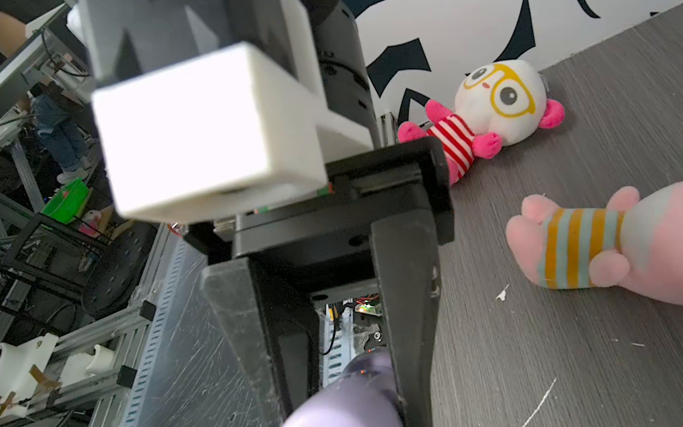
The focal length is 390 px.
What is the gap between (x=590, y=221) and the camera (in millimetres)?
338

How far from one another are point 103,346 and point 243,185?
2.826ft

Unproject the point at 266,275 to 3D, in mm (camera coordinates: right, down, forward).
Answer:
(-28, 22, 149)

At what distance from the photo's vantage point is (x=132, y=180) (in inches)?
2.62

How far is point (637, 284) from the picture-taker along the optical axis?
1.001 feet

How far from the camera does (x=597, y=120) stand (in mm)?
477

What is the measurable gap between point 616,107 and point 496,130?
15.0 centimetres

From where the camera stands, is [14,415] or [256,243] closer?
[256,243]

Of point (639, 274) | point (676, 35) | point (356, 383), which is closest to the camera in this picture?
point (356, 383)

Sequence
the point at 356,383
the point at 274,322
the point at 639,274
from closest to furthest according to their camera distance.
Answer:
the point at 356,383
the point at 274,322
the point at 639,274

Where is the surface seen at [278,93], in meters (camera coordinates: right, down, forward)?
(-0.011, -0.019, 0.071)

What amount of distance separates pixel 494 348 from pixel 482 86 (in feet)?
1.01

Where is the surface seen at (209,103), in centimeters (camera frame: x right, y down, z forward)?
(-2.0, -1.6, 6.4)

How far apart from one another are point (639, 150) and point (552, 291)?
189mm

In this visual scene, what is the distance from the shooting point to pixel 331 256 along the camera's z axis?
150mm

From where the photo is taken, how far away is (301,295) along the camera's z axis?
17.5 cm

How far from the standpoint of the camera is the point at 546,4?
0.58 metres

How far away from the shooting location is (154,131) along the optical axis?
2.61 inches

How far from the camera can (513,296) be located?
0.41m

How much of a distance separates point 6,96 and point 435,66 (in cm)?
73.1

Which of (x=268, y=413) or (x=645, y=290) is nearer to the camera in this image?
(x=268, y=413)

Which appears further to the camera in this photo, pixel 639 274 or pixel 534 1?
pixel 534 1

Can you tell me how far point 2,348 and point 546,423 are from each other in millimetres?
967
